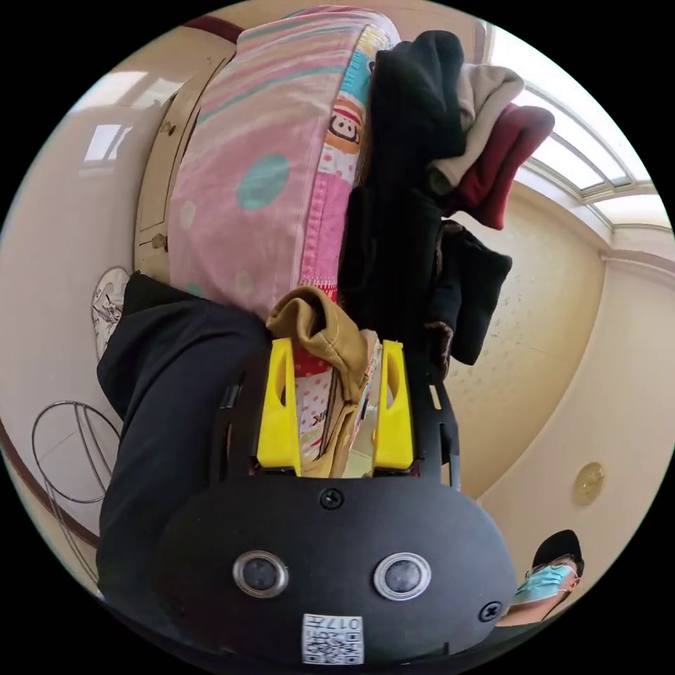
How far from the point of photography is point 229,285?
24.4 centimetres

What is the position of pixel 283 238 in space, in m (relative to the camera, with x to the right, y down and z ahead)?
(-0.061, -0.114, 0.193)

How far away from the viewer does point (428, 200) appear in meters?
0.194

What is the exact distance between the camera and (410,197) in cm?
19.5

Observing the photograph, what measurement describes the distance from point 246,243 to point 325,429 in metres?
0.348

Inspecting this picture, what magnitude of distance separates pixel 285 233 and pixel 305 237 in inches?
0.91

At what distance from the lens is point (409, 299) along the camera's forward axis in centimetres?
24.5

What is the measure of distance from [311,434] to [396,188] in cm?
42.0

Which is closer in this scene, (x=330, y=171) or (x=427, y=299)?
(x=330, y=171)

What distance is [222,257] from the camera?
0.753ft

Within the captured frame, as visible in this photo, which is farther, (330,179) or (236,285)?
(236,285)

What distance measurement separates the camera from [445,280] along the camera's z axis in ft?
0.737

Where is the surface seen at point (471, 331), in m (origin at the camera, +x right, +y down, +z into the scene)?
(0.193, -0.018, 0.253)

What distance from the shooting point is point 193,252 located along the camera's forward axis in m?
0.246

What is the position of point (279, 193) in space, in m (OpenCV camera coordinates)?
(-0.065, -0.164, 0.173)

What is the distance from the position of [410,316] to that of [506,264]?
151 mm

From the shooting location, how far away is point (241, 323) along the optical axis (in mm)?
223

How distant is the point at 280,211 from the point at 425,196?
17.7 centimetres

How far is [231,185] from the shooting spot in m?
0.183

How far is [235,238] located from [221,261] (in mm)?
43
